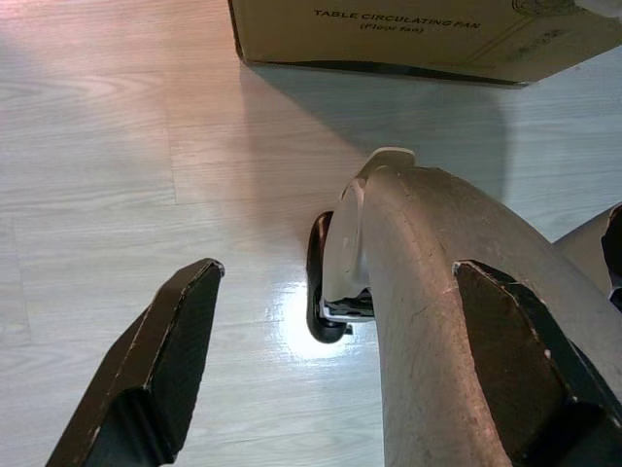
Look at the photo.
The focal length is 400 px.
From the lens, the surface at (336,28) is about 41.5cm away.
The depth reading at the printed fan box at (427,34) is 42.3cm.
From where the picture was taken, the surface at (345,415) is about 63.2cm away.
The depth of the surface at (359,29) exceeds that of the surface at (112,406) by 35.1cm.
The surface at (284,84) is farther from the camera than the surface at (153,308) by 47.4cm.
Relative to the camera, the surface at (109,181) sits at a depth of 54.3cm.
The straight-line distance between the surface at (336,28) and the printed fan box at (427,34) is 9.7cm.
